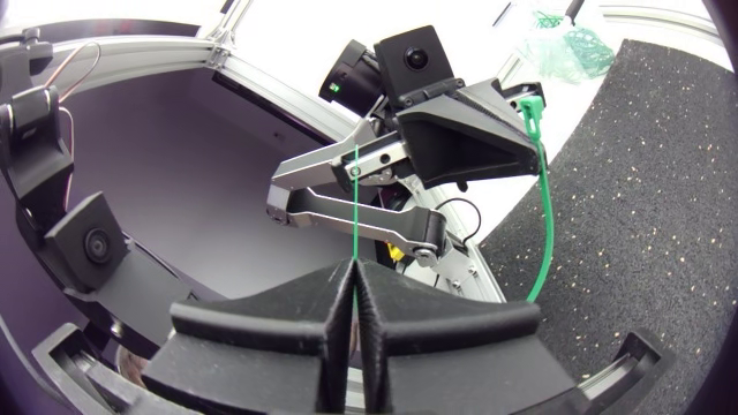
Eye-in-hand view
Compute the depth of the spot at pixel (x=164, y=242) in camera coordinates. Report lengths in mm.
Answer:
Somewhere near 1132 millimeters.
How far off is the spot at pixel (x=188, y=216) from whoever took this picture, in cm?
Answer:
About 134.0 centimeters from the camera.
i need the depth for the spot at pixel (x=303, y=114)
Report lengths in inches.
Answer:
It's roughly 27.1 inches from the lens.
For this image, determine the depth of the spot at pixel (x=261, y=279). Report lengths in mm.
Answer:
1392 millimeters from the camera.
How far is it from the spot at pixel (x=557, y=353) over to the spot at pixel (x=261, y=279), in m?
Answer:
roughly 1.462 meters
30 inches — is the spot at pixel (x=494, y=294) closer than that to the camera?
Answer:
yes
